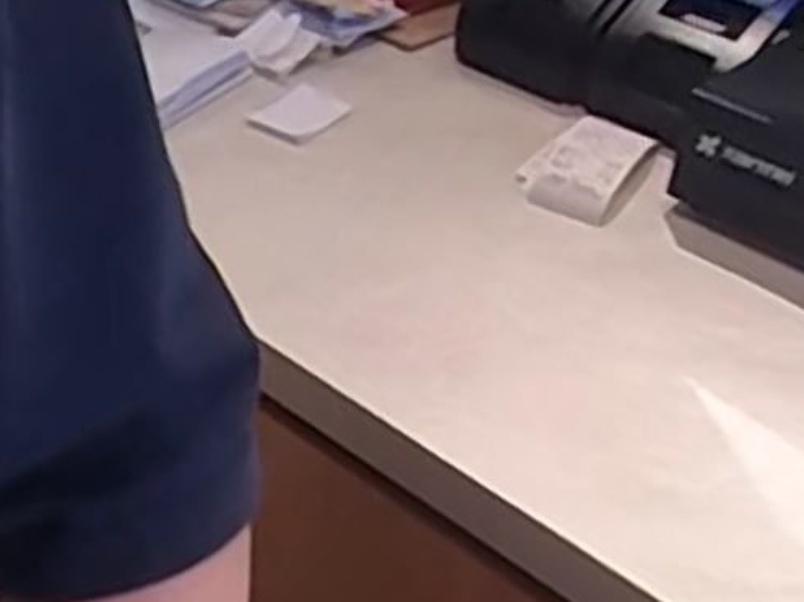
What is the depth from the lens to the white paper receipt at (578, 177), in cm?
86.4
